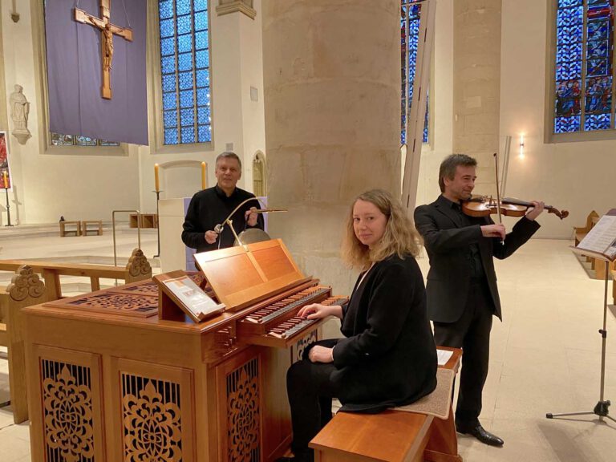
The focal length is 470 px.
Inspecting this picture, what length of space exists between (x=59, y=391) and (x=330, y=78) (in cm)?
243

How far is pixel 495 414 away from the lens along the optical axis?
3025 millimetres

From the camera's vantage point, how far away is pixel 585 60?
1233cm

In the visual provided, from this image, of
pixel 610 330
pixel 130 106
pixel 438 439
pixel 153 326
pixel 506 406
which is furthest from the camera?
pixel 130 106

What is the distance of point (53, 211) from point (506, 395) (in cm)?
1549

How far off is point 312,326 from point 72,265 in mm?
2441

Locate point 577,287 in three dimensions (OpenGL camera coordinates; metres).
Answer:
(3.79, -0.79, -6.53)

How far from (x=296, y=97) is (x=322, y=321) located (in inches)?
64.8

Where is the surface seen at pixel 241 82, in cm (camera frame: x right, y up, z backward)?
(-199, 442, -1382)

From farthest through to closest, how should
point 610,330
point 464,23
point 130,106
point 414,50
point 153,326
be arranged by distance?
point 414,50
point 464,23
point 130,106
point 610,330
point 153,326

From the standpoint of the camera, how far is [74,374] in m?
2.12

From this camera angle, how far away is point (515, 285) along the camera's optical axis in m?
6.79

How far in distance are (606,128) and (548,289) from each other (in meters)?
8.00

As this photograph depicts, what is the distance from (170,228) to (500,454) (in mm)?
4895

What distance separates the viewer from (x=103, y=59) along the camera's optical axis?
6.22m

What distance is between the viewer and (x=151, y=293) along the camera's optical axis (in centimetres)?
247

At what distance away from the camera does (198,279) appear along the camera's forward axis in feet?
8.25

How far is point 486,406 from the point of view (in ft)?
10.3

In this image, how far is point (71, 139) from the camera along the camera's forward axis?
51.2 feet

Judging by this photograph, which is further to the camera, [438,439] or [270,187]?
[270,187]

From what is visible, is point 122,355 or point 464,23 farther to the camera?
point 464,23

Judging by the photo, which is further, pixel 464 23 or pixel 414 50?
pixel 414 50

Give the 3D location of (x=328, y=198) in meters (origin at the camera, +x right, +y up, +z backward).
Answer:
(0.14, 0.23, -3.26)
